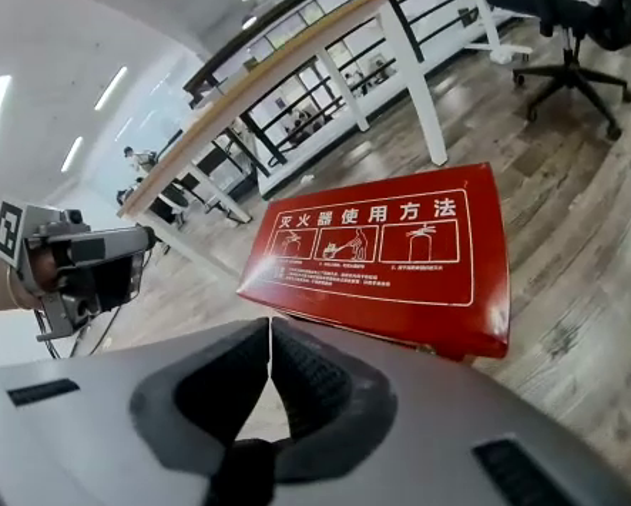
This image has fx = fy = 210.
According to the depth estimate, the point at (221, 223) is 187.8 cm from the camera.
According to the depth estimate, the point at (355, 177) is 118.7 cm from the camera.
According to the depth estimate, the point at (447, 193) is 22.8 cm from the camera.
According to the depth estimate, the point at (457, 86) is 107.2 cm from the camera.
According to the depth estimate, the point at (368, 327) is 22.2 cm from the camera.
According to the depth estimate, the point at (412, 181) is 25.9 cm from the camera.
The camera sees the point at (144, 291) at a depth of 208.3 cm.
